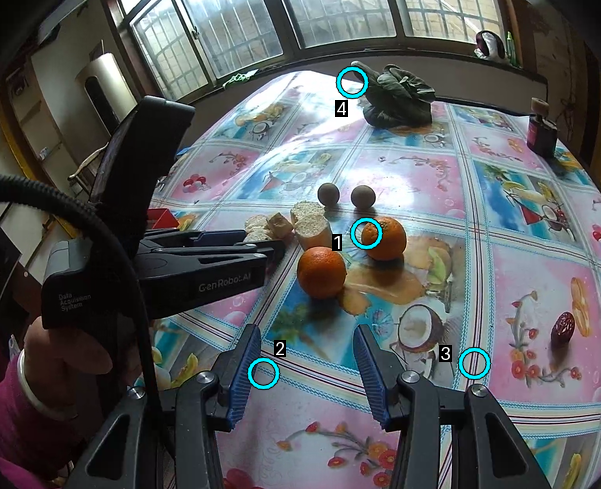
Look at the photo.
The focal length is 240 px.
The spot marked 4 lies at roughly 47.1 centimetres from the camera.
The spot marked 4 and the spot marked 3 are 58.7 centimetres apart.
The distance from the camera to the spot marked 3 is 10.3 centimetres.
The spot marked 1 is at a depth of 16.9 centimetres.
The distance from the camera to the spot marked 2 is 14.0 centimetres.
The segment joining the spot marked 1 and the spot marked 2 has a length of 12.0 centimetres.
